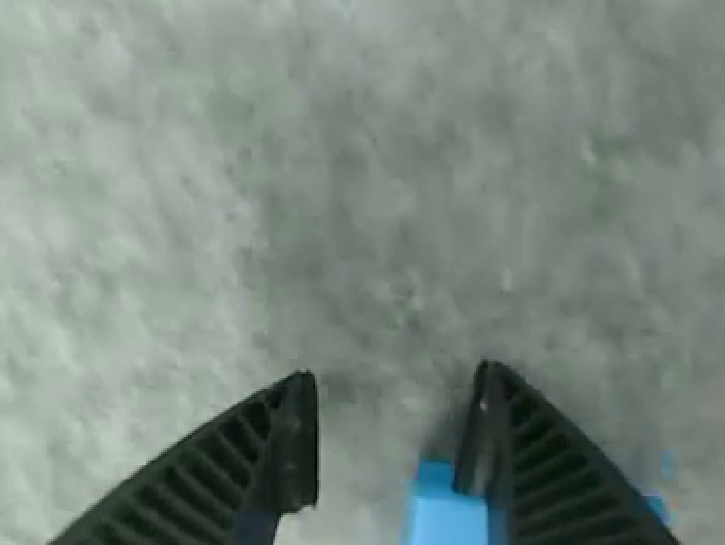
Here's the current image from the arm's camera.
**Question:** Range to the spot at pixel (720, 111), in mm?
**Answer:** 109

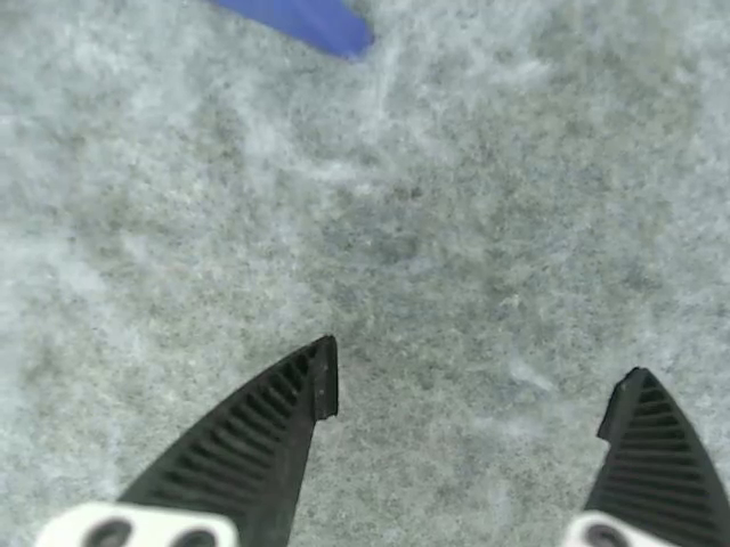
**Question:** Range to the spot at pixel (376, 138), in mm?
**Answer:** 122

